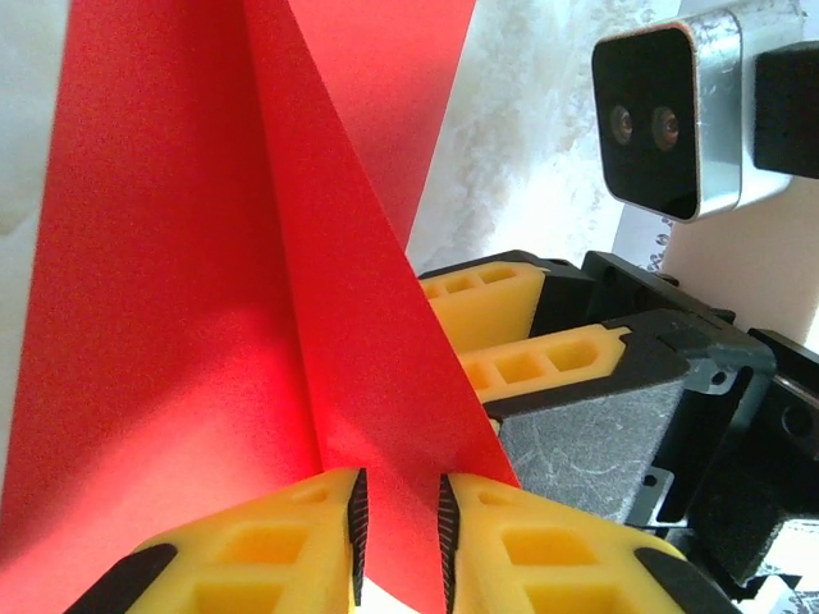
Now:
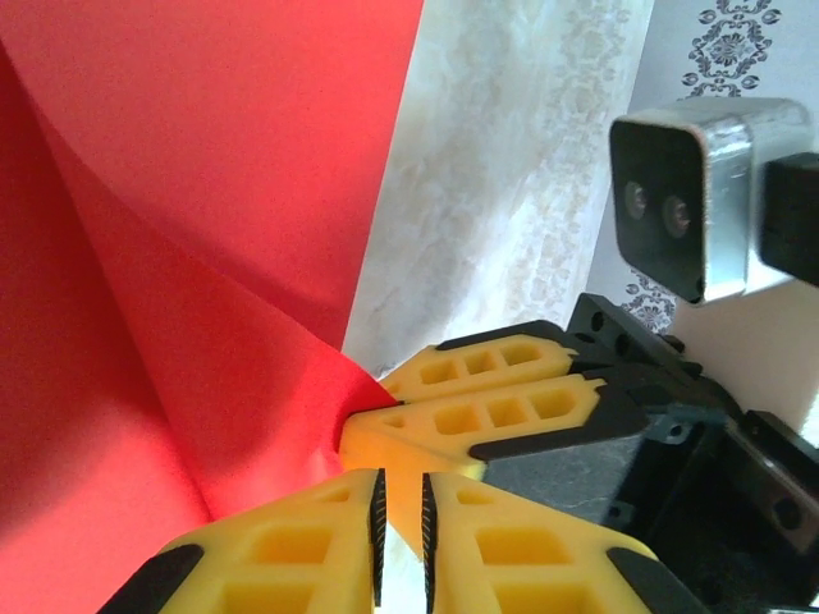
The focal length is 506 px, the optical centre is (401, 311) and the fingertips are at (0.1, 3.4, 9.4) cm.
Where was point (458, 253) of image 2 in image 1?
[497, 222]
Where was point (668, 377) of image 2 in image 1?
[701, 321]
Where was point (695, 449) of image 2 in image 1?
[741, 400]
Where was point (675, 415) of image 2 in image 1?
[716, 358]
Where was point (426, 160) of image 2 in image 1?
[476, 125]
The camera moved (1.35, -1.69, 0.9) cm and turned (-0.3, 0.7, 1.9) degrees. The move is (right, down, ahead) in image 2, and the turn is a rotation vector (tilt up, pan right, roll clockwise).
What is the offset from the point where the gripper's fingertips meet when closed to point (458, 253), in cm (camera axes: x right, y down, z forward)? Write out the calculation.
Match in image 1: (497, 222)
Lens distortion: small
Without the rotation = (497, 222) rotated by (0.3, -0.7, -1.9) degrees = (488, 216)
Disparity in y = 216 - 253 = -37 px
Pixels from centre = 216 - 311 = -95 px
Depth = (focal length * move down - pixels from centre * move ahead) / disparity = (506 * (-1.69) - (-95) * 0.9) / (-37) = (-855.14 - (-85.5)) / (-37) = -769.64 / (-37) = 20.8 cm
Right of the camera = (x - centre x) * depth / focal length = (458 - 401) * 20.8 / 506 = 2.3 cm
Down from the camera = (y - centre y) * depth / focal length = (253 - 311) * 20.8 / 506 = -2.4 cm
From the fingertips = (right, down, depth) - fingertips = (2.3, -2.4, 20.8) - (0.1, 3.4, 9.4) = (2.2, -5.8, 11.4) cm
Between the fingers? no
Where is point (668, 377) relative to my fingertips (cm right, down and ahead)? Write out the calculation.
Match in image 1: (701, 321)
Lens distortion: small
Without the rotation = (701, 321) rotated by (0.3, -0.7, -1.9) degrees = (693, 309)
Disparity in y = 309 - 377 = -68 px
Pixels from centre = 309 - 311 = -2 px
Depth = (focal length * move down - pixels from centre * move ahead) / disparity = (506 * (-1.69) - (-2) * 0.9) / (-68) = (-855.14 - (-1.8)) / (-68) = -853.34 / (-68) = 12.5 cm
Right of the camera = (x - centre x) * depth / focal length = (668 - 401) * 12.5 / 506 = 6.6 cm
Down from the camera = (y - centre y) * depth / focal length = (377 - 311) * 12.5 / 506 = 1.6 cm
From the fingertips = (right, down, depth) - fingertips = (6.6, 1.6, 12.5) - (0.1, 3.4, 9.4) = (6.5, -1.8, 3.1) cm
Between the fingers? no
